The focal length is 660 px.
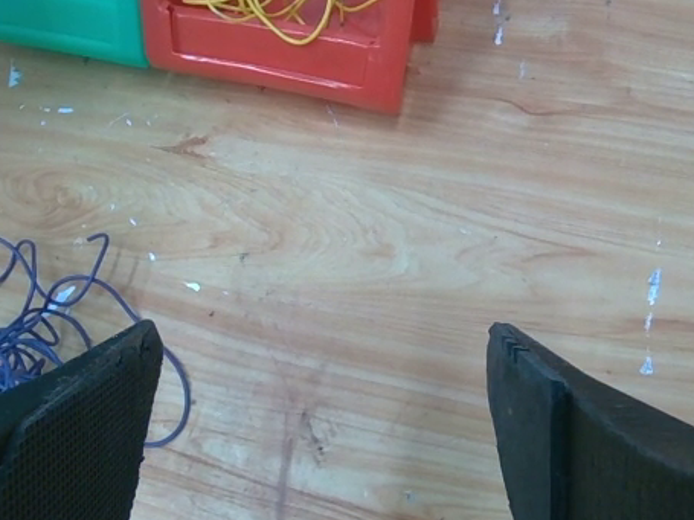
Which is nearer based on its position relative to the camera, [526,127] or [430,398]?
[430,398]

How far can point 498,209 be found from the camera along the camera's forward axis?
0.277 metres

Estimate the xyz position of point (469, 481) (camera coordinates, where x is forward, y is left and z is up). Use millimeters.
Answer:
(245, -46, -83)

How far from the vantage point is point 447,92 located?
300 millimetres

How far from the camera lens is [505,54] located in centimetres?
30.1

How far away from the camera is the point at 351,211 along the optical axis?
28.9 centimetres

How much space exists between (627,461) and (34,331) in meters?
0.267

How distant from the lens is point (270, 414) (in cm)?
26.6

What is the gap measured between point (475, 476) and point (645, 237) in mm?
117

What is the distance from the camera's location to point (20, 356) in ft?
0.954

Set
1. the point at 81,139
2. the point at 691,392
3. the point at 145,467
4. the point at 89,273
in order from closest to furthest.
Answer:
the point at 691,392 → the point at 145,467 → the point at 89,273 → the point at 81,139

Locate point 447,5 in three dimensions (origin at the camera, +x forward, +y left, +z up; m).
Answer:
(0.315, -0.049, 0.123)

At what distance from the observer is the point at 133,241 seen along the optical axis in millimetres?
303

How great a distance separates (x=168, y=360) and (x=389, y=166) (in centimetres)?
12.8

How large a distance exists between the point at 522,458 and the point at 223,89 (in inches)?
10.03

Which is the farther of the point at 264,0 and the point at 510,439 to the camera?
the point at 264,0

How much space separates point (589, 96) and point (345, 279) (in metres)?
0.134

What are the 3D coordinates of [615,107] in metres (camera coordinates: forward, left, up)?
(0.283, -0.117, 0.066)

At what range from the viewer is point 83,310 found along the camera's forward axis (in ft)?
0.972

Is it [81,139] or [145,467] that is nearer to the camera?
[145,467]

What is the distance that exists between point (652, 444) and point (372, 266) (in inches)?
7.99

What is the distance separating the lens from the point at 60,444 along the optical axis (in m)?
0.097

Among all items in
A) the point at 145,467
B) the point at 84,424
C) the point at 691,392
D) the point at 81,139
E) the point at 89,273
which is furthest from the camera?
the point at 81,139
